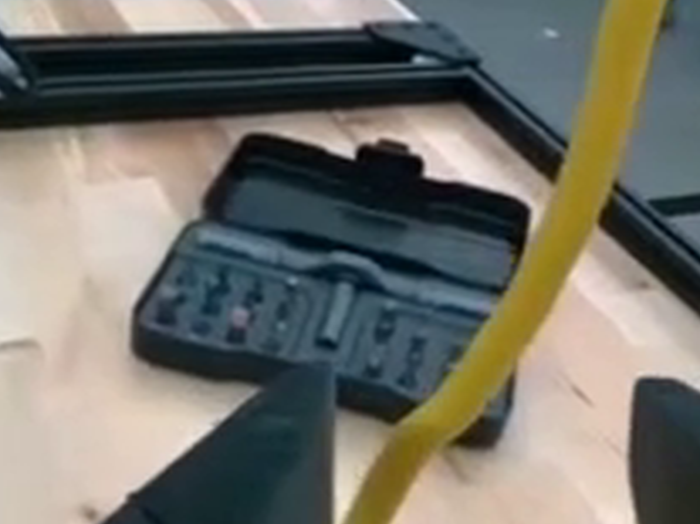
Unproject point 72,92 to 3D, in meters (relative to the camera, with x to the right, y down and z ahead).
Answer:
(-0.148, -0.091, 0.590)

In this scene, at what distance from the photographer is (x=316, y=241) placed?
508 millimetres

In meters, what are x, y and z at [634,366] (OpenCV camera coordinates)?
(0.132, 0.048, 0.505)

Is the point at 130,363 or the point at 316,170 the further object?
the point at 316,170

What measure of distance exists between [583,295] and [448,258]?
0.233 ft

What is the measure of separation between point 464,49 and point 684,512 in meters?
0.66

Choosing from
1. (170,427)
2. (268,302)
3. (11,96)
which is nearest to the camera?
(170,427)

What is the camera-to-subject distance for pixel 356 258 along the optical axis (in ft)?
1.60

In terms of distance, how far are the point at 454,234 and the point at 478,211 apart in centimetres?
2.2

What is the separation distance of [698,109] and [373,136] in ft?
7.47

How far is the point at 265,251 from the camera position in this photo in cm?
49.4

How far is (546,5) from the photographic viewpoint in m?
3.17

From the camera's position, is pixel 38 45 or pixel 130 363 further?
pixel 38 45

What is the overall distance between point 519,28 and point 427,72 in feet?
7.81

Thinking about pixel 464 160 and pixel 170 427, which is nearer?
pixel 170 427

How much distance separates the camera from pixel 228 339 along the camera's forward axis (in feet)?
1.46

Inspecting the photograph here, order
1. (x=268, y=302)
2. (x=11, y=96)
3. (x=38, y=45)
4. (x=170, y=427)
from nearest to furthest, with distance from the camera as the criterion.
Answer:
(x=170, y=427) < (x=268, y=302) < (x=11, y=96) < (x=38, y=45)

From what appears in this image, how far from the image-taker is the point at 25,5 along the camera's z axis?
27.73 inches

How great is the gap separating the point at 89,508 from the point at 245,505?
1.069 feet

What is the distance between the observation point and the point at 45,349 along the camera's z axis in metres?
0.45

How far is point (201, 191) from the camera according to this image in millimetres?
564

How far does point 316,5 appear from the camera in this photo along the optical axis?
2.631 ft

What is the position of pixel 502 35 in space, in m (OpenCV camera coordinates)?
(0.409, -0.608, 2.914)
